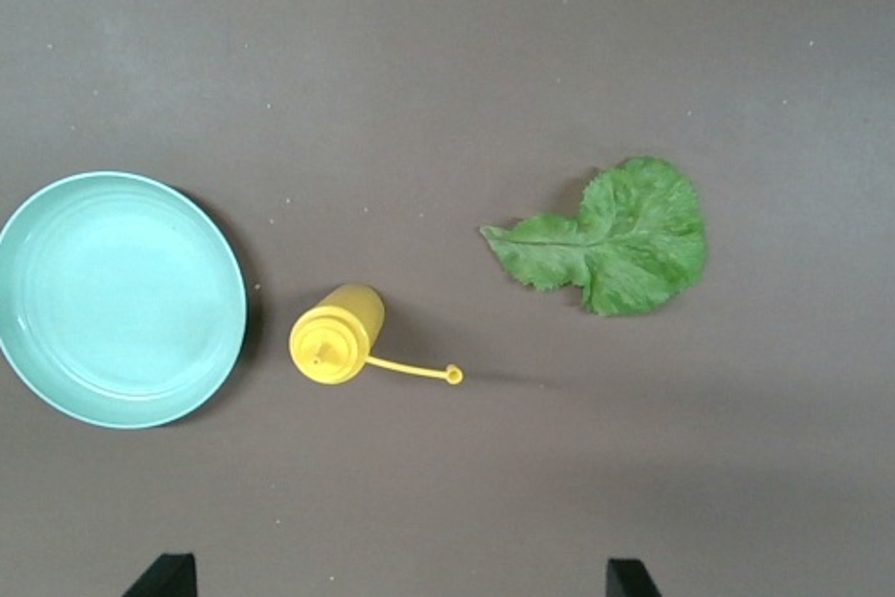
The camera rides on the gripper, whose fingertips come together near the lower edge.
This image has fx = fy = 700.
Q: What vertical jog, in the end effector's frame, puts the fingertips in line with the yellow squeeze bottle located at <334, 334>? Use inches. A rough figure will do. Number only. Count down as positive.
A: -1
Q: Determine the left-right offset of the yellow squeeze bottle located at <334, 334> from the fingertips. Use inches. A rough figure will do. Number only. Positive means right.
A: -2
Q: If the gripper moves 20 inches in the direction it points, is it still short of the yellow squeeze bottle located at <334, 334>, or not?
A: no
